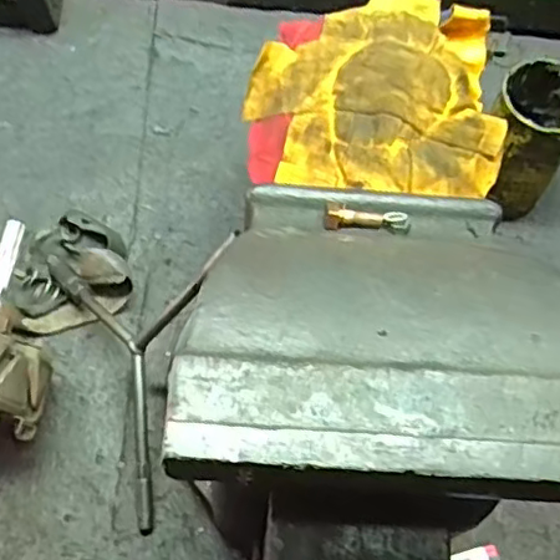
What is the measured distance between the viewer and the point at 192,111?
68.9cm

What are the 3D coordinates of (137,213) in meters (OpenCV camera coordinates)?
(-0.126, -0.056, 0.628)

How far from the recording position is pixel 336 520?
36.6cm

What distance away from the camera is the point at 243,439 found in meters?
0.260

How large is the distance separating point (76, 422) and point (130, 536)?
0.098 m

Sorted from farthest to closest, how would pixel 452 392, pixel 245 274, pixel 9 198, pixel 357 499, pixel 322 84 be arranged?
pixel 9 198 > pixel 322 84 > pixel 357 499 > pixel 245 274 > pixel 452 392

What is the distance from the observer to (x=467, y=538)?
0.502 meters

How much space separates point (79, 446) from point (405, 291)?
31.3 cm

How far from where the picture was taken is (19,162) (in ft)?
2.082

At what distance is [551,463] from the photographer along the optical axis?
0.264 m

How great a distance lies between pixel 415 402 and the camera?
27.6 centimetres

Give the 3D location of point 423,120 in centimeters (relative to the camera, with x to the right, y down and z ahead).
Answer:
(9.2, -10.0, 47.0)

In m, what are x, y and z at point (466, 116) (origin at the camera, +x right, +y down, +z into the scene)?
(0.122, -0.105, 0.482)

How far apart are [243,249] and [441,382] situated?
0.375 feet

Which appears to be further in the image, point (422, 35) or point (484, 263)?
point (422, 35)

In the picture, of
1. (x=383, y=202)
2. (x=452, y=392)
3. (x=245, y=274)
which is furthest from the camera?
(x=383, y=202)

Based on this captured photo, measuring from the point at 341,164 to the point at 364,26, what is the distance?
4.28 inches

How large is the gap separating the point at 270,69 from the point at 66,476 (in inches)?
12.85

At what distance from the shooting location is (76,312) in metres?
0.579

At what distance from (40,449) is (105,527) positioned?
7.9cm

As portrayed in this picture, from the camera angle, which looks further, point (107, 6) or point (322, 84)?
point (107, 6)

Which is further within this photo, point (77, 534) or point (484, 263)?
point (77, 534)

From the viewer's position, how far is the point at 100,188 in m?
0.634
